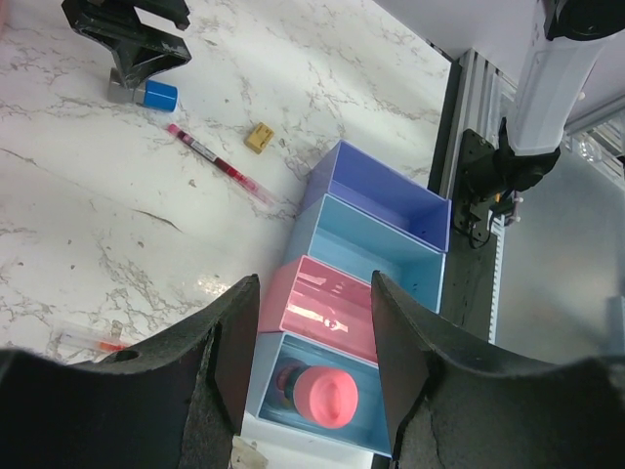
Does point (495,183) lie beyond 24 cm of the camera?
Yes
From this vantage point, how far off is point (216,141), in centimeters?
43.8 cm
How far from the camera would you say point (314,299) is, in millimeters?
436 mm
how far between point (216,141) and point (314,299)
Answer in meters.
0.213 m
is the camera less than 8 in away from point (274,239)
No
